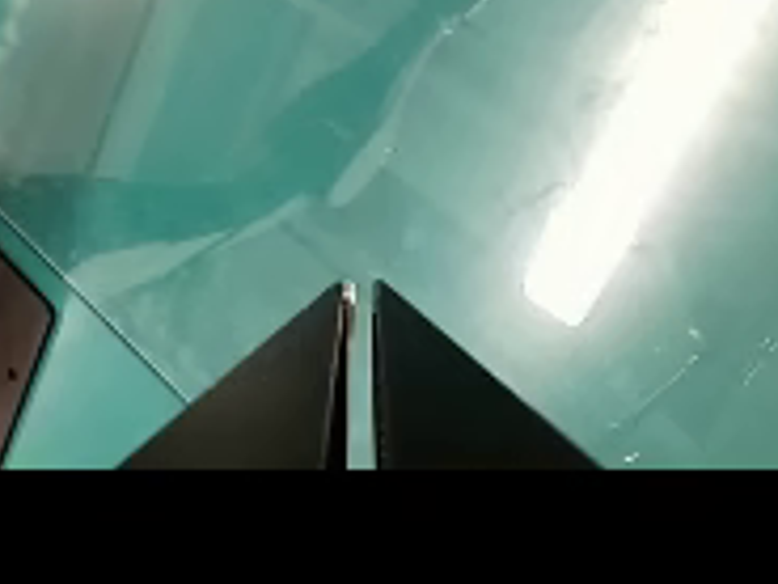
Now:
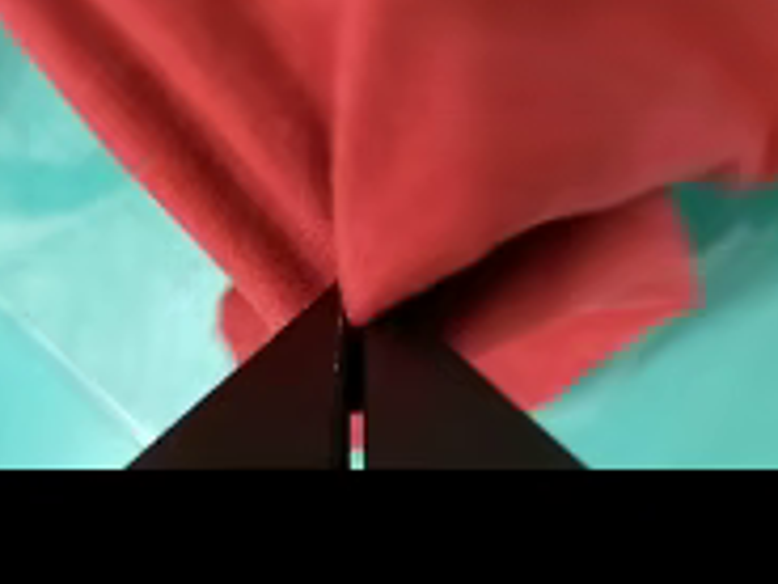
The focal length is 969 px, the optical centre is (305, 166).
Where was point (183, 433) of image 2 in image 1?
on the gripper
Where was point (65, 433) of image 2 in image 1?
hidden
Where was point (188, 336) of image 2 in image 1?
hidden
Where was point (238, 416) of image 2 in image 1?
on the gripper
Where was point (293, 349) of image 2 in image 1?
on the gripper
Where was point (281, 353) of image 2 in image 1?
on the gripper
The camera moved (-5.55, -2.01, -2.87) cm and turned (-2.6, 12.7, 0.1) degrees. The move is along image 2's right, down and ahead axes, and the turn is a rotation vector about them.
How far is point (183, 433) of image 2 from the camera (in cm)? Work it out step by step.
Same point in image 1: it moves with the camera, so can't triangulate
Estimated depth ≈ 11.2 cm
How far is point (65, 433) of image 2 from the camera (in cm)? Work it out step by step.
Same point in image 1: hidden, so can't triangulate
Estimated depth ≈ 52.3 cm
